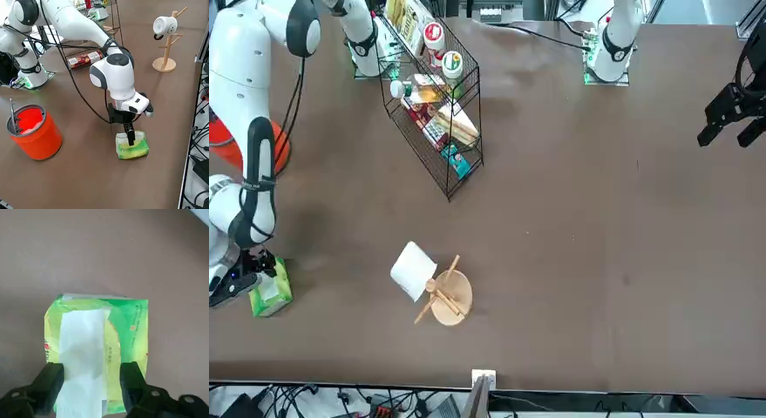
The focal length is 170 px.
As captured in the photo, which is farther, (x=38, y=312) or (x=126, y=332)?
(x=38, y=312)

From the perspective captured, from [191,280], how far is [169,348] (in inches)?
4.19

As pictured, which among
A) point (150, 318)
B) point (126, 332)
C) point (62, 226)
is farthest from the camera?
point (150, 318)

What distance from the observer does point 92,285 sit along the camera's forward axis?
22.1 cm

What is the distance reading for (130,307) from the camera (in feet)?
0.563

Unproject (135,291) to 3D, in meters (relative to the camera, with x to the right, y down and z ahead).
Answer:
(0.043, -0.030, 0.233)

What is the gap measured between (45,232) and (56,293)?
0.075m

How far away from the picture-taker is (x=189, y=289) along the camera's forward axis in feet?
0.821

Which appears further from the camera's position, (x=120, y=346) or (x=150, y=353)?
(x=150, y=353)

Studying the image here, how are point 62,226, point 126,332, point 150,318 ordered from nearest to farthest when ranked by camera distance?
point 126,332 → point 62,226 → point 150,318

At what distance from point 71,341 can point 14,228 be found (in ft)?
0.496

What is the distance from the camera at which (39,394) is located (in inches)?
3.82

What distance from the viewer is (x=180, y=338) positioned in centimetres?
25.4

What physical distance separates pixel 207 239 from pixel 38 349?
0.287 meters

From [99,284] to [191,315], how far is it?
0.488 ft

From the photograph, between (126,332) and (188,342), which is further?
(188,342)

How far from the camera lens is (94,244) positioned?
21.7 cm

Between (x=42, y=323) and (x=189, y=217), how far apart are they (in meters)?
0.250

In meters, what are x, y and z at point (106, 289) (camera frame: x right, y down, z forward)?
(0.003, -0.032, 0.225)

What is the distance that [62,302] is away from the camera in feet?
0.532

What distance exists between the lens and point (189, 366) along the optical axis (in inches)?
10.30

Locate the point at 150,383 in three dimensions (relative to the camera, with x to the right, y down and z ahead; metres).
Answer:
(0.069, 0.105, 0.250)

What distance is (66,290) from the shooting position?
214mm
